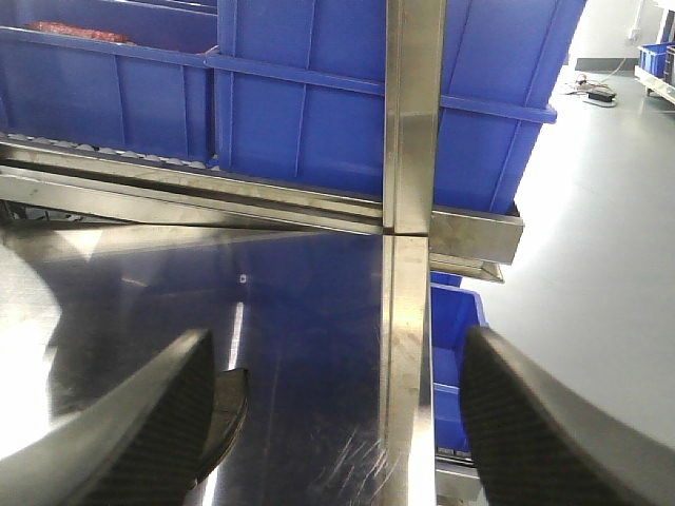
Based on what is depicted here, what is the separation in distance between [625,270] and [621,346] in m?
0.542

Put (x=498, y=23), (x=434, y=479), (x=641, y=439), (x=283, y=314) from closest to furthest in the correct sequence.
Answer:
1. (x=641, y=439)
2. (x=434, y=479)
3. (x=283, y=314)
4. (x=498, y=23)

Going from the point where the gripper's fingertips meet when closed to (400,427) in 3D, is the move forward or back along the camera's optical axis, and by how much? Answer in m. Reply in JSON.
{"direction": "forward", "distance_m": 0.303}

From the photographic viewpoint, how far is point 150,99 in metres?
0.772

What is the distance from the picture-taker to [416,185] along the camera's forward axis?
67.5 centimetres

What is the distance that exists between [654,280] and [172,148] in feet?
6.721

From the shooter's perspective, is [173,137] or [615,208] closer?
[173,137]

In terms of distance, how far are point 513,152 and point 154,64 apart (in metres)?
0.516

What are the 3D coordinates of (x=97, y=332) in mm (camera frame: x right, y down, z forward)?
(-231, 93, 510)

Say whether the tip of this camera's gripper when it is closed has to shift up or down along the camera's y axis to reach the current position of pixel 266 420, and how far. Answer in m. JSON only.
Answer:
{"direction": "down", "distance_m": 0.116}

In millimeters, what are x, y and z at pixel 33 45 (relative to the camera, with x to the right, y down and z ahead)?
(-440, -278, 764)

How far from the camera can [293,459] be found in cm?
38.5

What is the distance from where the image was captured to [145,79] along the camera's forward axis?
75.9 cm

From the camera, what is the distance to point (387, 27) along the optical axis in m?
0.599

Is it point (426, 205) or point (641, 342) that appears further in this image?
point (641, 342)

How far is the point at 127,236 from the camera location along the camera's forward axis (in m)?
0.696

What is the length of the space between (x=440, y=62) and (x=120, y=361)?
460 mm

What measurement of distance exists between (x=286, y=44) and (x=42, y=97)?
42.3cm

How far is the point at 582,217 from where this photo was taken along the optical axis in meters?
2.592

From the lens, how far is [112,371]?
0.462 m

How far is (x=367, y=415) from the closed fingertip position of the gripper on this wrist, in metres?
0.332

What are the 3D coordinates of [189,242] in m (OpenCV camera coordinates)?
(-0.194, 0.009, 0.690)

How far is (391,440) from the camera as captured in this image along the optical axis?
41.0 cm

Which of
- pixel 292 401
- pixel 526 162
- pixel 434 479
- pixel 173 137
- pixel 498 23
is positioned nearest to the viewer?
pixel 434 479

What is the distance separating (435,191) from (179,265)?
35.1 cm

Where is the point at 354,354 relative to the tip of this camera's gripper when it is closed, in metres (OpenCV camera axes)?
(0.018, 0.083, 0.378)

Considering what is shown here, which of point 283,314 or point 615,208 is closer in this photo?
point 283,314
